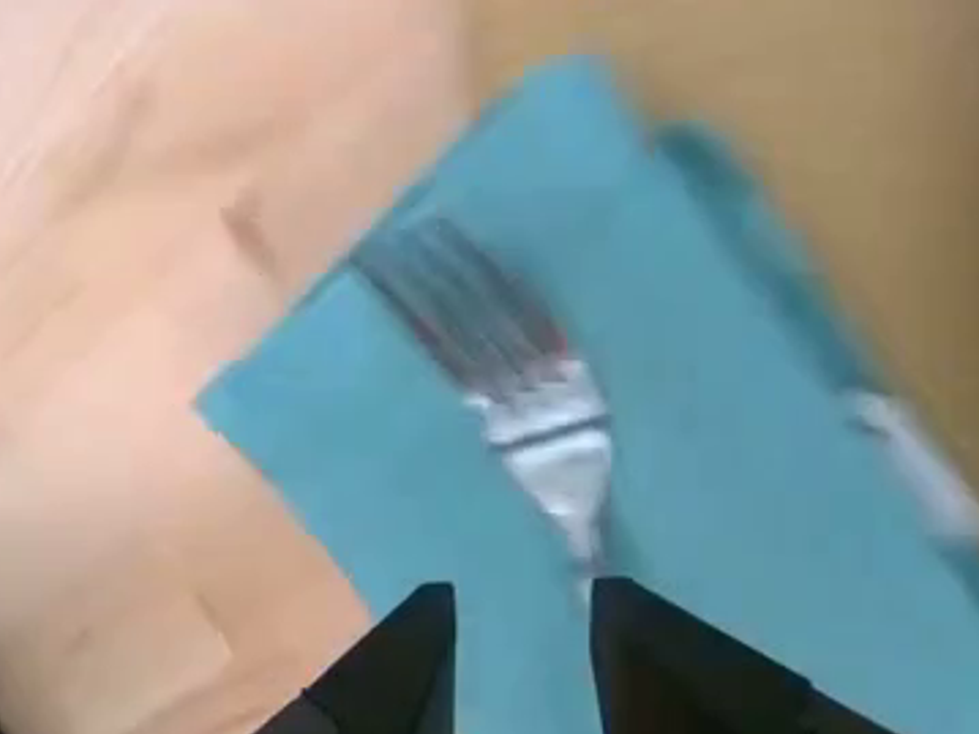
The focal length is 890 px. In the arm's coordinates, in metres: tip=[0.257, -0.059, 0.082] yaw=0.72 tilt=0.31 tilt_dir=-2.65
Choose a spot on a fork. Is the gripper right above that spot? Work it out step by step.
Fork: at (519, 407)
Going straight down, the gripper lands at: (607, 459)
Offset right in the picture: about -0.018 m
Offset up in the picture: about 0.009 m
Picture right, in the arm's axes = (cos(yaw), sin(yaw)) = (cos(0.72), sin(0.72)) = (0.752, 0.659)
Picture up, in the arm's axes = (-sin(yaw), cos(yaw)) = (-0.659, 0.752)
Move = offset right * picture right + offset up * picture up = -0.018 * (0.752, 0.659) + 0.009 * (-0.659, 0.752) = (-0.019, -0.005) m
Target = tip + move = (0.257, -0.059) + (-0.019, -0.005) = (0.238, -0.064) m
Length of the move = sqrt((-0.019)^2 + (-0.005)^2) = 0.01965 m
Lined up (within 0.02 m)? 0.01965 < 0.02, so yes
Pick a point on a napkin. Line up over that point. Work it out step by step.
Napkin: at (710, 487)
Going straight down, the gripper lands at: (607, 459)
Offset right in the picture: about 0.020 m
Offset up in the picture: about -0.004 m
Picture right, in the arm's axes = (cos(yaw), sin(yaw)) = (cos(0.72), sin(0.72)) = (0.752, 0.659)
Picture up, in the arm's axes = (-sin(yaw), cos(yaw)) = (-0.659, 0.752)
Move = offset right * picture right + offset up * picture up = 0.020 * (0.752, 0.659) + (-0.004) * (-0.659, 0.752) = (0.018, 0.010) m
Target = tip + move = (0.257, -0.059) + (0.018, 0.010) = (0.275, -0.049) m
Length of the move = sqrt(0.018^2 + 0.010^2) = 0.021 m
Lined up already (within 0.02 m)? 0.021 >= 0.02, so no
